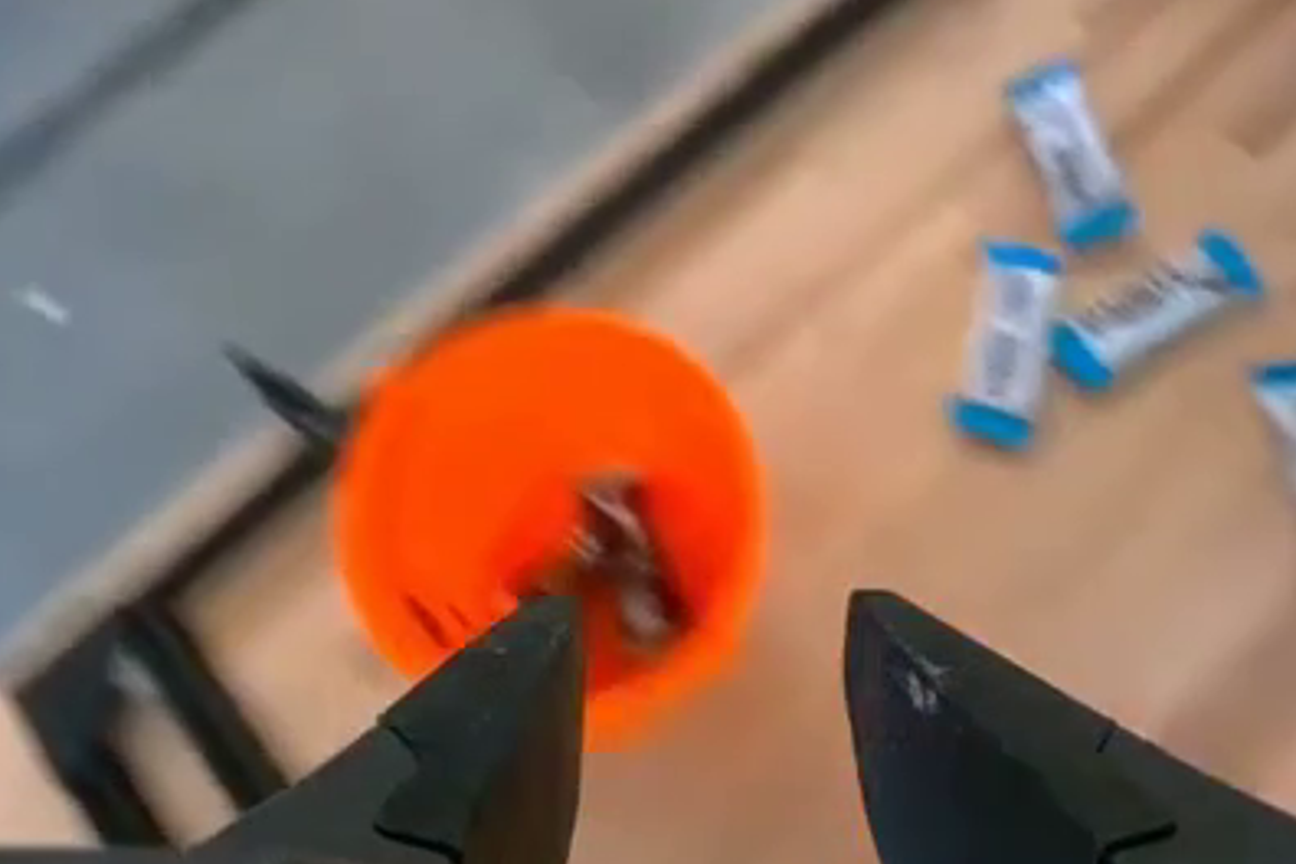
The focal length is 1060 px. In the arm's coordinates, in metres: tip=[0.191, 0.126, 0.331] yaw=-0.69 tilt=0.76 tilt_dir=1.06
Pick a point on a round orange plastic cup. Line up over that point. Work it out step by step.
Round orange plastic cup: at (551, 397)
Where the gripper would land: (802, 833)
Error right in the image ≈ -0.084 m
Error up in the image ≈ 0.157 m
Image right, in the arm's axes = (cos(yaw), sin(yaw)) = (cos(-0.69), sin(-0.69)) = (0.771, -0.637)
Image up, in the arm's axes = (-sin(yaw), cos(yaw)) = (0.637, 0.771)
Move = error right × image right + error up × image up = -0.084 × (0.771, -0.637) + 0.157 × (0.637, 0.771) = (0.035, 0.175) m
New position = tip + move = (0.191, 0.126) + (0.035, 0.175) = (0.226, 0.301) m
Length of the move = √(0.035² + 0.175²) = 0.178 m
Lined up already (within 0.02 m)? 0.178 ≥ 0.02, so no
